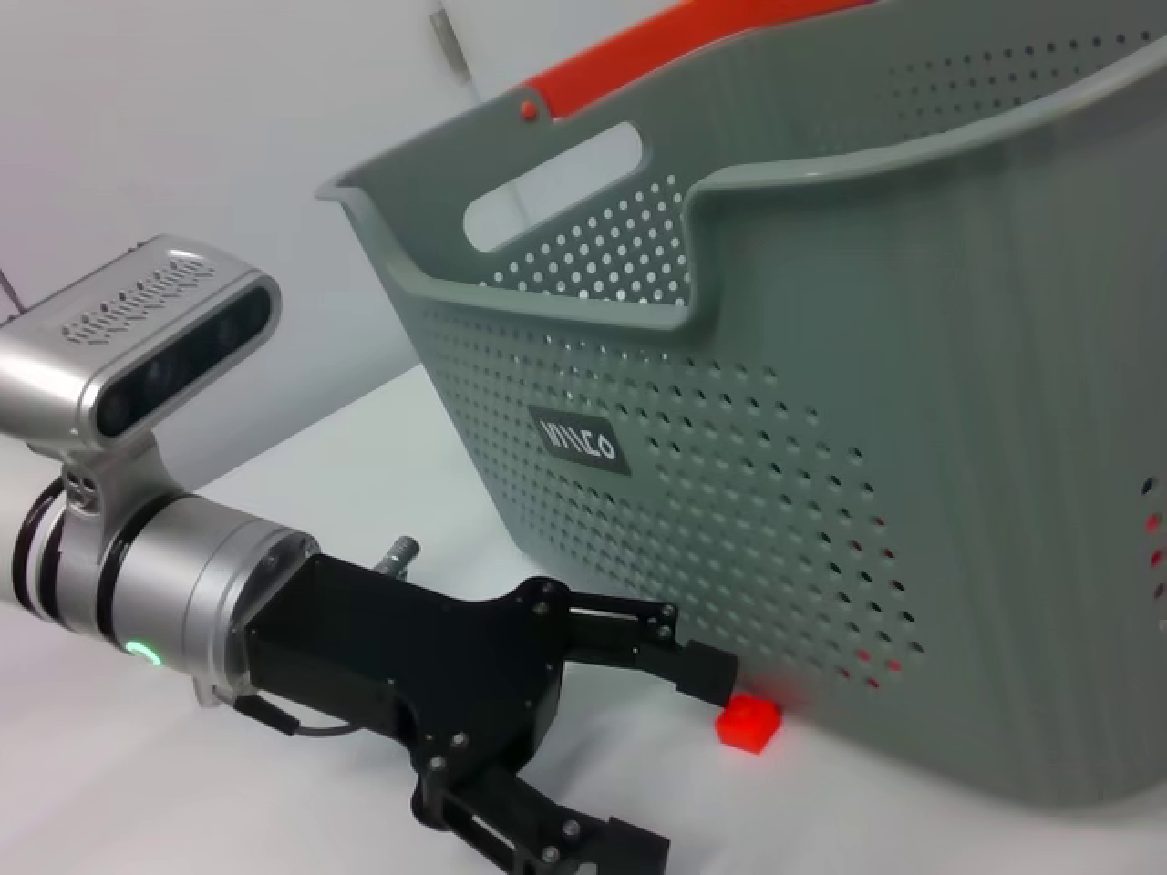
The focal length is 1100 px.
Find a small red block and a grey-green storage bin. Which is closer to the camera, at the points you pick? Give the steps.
Small red block: at (748, 724), depth ≈ 37.4 cm
Grey-green storage bin: at (877, 451), depth ≈ 26.2 cm
Compare the depths: 26.2 < 37.4
Closer: grey-green storage bin
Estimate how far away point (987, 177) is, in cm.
20.7
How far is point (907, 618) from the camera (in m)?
0.293
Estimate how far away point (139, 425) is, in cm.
32.4
